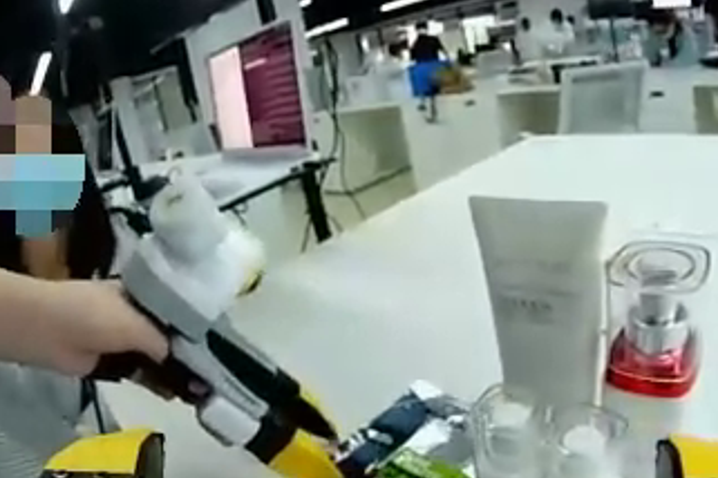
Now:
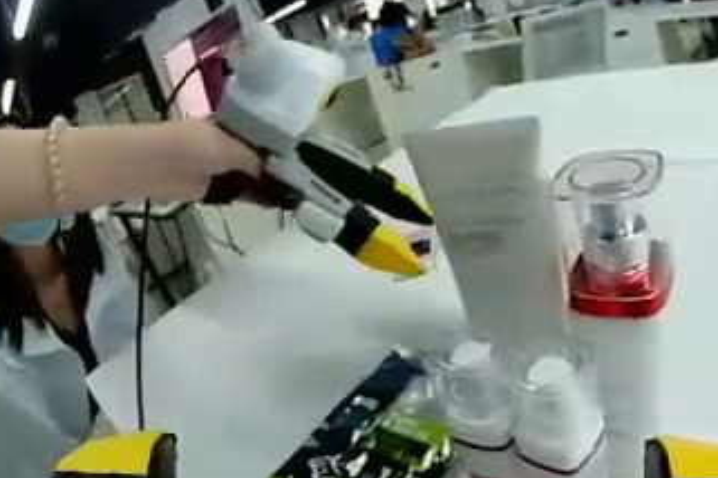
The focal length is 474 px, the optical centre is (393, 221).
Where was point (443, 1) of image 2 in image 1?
[484, 38]
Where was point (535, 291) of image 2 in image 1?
[574, 362]
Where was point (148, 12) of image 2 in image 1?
[200, 14]
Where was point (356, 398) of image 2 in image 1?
[370, 432]
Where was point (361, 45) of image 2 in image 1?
[398, 73]
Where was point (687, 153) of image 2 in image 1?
[716, 229]
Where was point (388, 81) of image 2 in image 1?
[421, 113]
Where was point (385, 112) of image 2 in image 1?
[415, 144]
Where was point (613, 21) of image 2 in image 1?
[651, 81]
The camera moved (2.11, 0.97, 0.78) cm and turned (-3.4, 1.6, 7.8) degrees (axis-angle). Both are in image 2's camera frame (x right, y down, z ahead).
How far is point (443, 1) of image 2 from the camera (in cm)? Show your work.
In image 1: (484, 38)
Lens distortion: too large to triangulate
Depth by eye ≈ 493.7 cm
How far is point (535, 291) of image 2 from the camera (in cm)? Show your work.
In image 1: (574, 362)
Lens distortion: too large to triangulate
Depth by eye ≈ 18.1 cm
